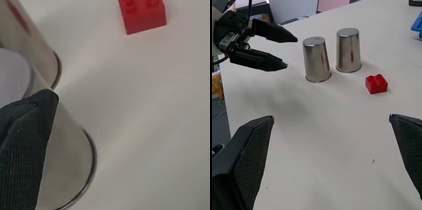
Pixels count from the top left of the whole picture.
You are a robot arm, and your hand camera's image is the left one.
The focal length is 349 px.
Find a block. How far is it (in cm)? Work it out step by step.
Pixel: (141, 8)
Edges: (120, 12), (163, 1)
Span in pixels = sqrt((163 - 120)^2 + (12 - 1)^2) = 44 px
True span ≈ 3.0 cm
Distance from the camera = focal length * true span / span in pixels = 349 * 3.0 / 44 = 23.8 cm
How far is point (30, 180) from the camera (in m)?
0.080
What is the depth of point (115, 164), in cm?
18.9
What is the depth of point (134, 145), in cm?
19.4
